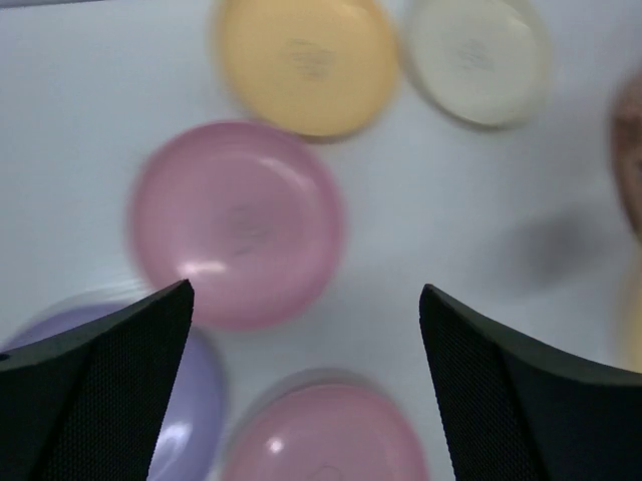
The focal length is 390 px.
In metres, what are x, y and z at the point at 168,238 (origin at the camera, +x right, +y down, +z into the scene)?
(-0.143, -0.004, 0.369)

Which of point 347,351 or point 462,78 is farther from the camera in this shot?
point 462,78

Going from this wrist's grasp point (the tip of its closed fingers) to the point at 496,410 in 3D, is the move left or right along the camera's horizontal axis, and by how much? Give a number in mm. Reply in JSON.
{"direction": "right", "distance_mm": 43}

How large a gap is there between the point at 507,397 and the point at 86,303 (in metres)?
0.36

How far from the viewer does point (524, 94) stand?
0.48 metres

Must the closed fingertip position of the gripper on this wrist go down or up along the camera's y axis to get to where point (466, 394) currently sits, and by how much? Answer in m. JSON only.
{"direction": "down", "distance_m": 0.021}

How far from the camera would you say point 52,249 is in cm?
34.7

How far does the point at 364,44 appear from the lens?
0.44 metres

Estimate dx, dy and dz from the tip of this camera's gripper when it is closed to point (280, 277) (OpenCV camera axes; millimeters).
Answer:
(-33, 16, 240)

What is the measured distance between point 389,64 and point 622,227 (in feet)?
1.19

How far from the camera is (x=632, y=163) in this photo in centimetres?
48.1

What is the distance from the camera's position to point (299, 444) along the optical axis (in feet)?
1.21

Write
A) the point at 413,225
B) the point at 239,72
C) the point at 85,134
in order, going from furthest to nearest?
the point at 413,225, the point at 239,72, the point at 85,134

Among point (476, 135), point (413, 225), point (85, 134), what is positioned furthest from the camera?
point (476, 135)

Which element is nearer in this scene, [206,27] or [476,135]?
[206,27]

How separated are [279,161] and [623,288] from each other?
1.481 ft

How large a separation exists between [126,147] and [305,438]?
12.81 inches

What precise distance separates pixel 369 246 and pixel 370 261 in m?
0.02

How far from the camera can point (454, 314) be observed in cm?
11.0

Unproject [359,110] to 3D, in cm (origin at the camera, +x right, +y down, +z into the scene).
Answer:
(4.4, -14.4, 42.6)

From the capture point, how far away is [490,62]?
48.0cm

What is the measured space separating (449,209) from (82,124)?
0.39 m

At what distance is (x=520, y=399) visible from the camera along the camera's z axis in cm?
7.3

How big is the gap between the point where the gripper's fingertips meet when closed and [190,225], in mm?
257

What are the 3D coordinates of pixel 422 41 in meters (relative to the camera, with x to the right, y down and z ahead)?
(0.122, -0.238, 0.460)

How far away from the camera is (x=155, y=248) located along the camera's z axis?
365mm

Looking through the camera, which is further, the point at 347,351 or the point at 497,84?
the point at 497,84
